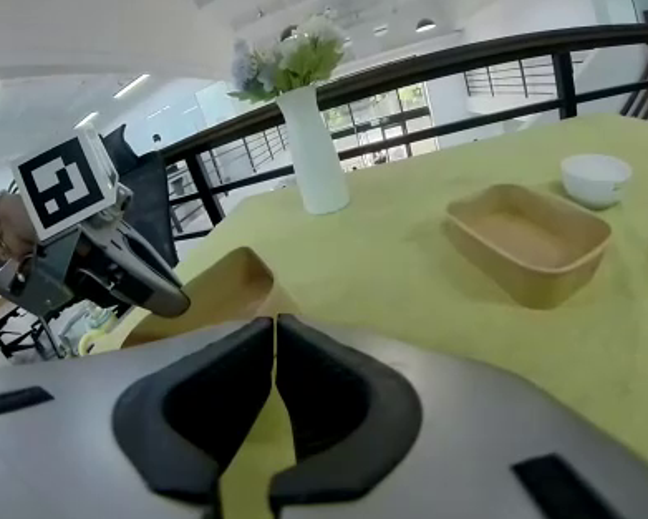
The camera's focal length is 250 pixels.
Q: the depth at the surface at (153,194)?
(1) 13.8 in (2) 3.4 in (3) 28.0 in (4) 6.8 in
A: (3)
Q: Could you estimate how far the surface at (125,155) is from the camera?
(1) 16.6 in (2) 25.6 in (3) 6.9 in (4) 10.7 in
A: (2)
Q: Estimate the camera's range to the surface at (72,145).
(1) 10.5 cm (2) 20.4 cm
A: (1)
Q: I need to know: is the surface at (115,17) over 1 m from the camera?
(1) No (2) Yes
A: (2)
